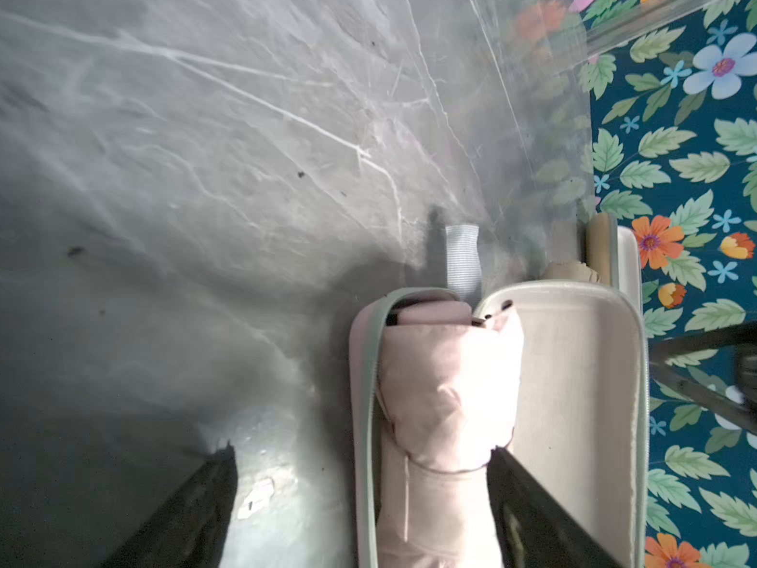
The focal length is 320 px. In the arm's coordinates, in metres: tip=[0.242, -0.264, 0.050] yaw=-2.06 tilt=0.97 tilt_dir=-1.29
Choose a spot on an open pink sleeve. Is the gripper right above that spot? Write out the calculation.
Open pink sleeve: at (364, 390)
Where the gripper would land: (294, 435)
Gap right in the picture ≈ 0.013 m
Gap up in the picture ≈ 0.017 m
Picture right, in the arm's axes = (cos(yaw), sin(yaw)) = (cos(-2.06), sin(-2.06)) = (-0.470, -0.883)
Picture up, in the arm's axes = (-sin(yaw), cos(yaw)) = (0.883, -0.470)
Move = gap right × picture right + gap up × picture up = 0.013 × (-0.470, -0.883) + 0.017 × (0.883, -0.470) = (0.009, -0.019) m
Target = tip + move = (0.242, -0.264) + (0.009, -0.019) = (0.251, -0.283) m
Distance to move = √(0.009² + (-0.019)²) = 0.021 m
Lined up (within 0.02 m)? 0.021 ≥ 0.02, so no
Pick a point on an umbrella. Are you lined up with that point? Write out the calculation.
Umbrella: at (450, 390)
Where the gripper would land: (294, 435)
Gap right in the picture ≈ 0.031 m
Gap up in the picture ≈ 0.016 m
Picture right, in the arm's axes = (cos(yaw), sin(yaw)) = (cos(-2.06), sin(-2.06)) = (-0.470, -0.883)
Picture up, in the arm's axes = (-sin(yaw), cos(yaw)) = (0.883, -0.470)
Move = gap right × picture right + gap up × picture up = 0.031 × (-0.470, -0.883) + 0.016 × (0.883, -0.470) = (0.000, -0.035) m
Target = tip + move = (0.242, -0.264) + (0.000, -0.035) = (0.242, -0.299) m
Distance to move = √(0.000² + (-0.035)²) = 0.035 m
Lined up (within 0.02 m)? 0.035 ≥ 0.02, so no
